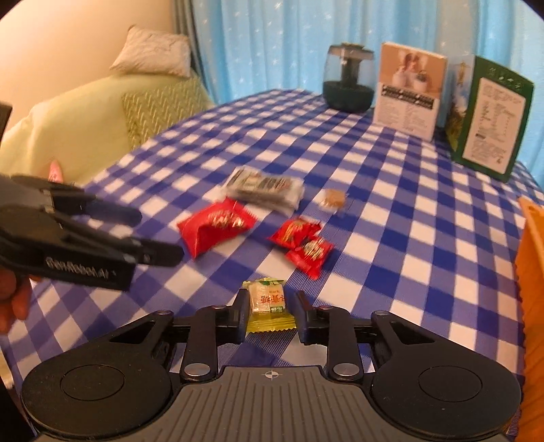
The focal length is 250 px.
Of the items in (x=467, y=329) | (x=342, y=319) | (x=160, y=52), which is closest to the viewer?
(x=342, y=319)

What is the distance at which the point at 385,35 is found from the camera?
53.8 centimetres

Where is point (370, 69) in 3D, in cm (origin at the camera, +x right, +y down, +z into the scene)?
(22.5, -37.6, 45.6)

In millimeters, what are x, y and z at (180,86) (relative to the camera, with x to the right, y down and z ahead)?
(-449, -735, 1047)

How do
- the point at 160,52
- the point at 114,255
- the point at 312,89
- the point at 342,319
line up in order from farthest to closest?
the point at 160,52 → the point at 312,89 → the point at 114,255 → the point at 342,319

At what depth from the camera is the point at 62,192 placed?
0.146m

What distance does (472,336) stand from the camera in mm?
143

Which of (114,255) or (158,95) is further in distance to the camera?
(158,95)

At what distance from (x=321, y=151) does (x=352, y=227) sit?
0.537 feet

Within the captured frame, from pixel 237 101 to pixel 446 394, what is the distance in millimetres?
684

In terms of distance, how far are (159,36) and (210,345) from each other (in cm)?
159.2

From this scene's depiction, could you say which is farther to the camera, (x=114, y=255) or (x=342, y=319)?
(x=114, y=255)

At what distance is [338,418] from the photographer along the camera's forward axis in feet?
0.132

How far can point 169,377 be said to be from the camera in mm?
51

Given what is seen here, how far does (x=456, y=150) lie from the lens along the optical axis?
0.334 meters

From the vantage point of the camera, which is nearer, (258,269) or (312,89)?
(258,269)

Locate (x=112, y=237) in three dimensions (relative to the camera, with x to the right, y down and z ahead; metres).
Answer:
(-0.089, 0.001, 0.124)

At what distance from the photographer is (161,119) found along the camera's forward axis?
3.351ft

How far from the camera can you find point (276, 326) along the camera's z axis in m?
0.137

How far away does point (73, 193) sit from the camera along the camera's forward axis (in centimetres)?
15.6

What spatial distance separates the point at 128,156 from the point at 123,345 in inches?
16.34

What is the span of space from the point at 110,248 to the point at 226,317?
75 mm

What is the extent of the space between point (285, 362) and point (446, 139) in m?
0.538
